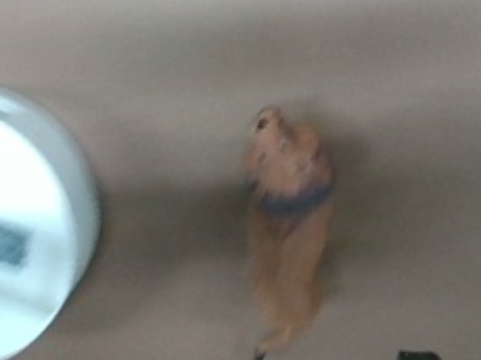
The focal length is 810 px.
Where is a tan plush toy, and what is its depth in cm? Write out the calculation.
Position in the image: (291, 174)
Endpoints: (250, 236), (327, 232)
Size in the image = √((327 - 250)² + (236 - 232)²) = 77 px
Real size ≈ 2.8 cm
Distance from the camera = focal length × real size / size in the image = 810 × 2.8 / 77 = 29.5 cm
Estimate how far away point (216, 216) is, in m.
0.354
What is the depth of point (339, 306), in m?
0.355
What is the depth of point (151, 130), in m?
0.350
